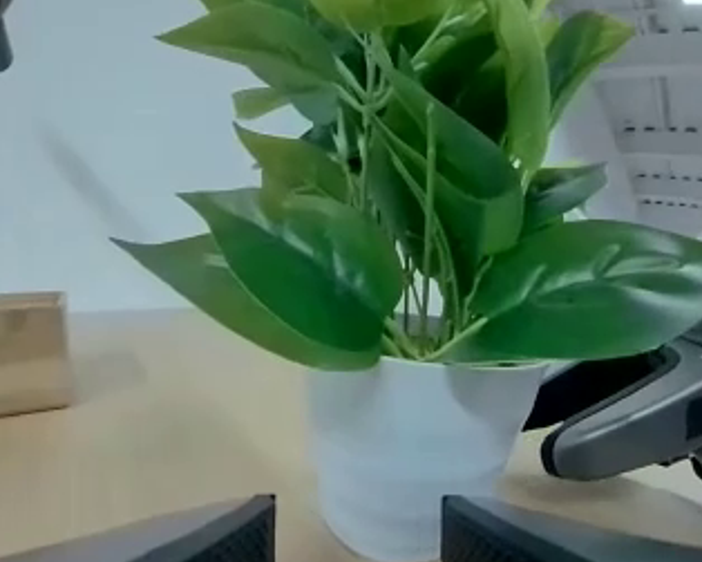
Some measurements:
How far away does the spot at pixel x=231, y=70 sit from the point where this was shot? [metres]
0.739 metres or so.
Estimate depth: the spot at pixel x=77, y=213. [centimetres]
Its depth is about 56.6 centimetres.
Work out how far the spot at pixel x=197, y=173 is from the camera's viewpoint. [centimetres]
It's roughly 72.1 centimetres from the lens.
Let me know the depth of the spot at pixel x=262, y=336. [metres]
About 0.089 metres.
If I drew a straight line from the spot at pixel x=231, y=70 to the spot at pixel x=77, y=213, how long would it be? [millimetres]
~471 millimetres
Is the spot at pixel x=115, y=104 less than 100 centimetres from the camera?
yes
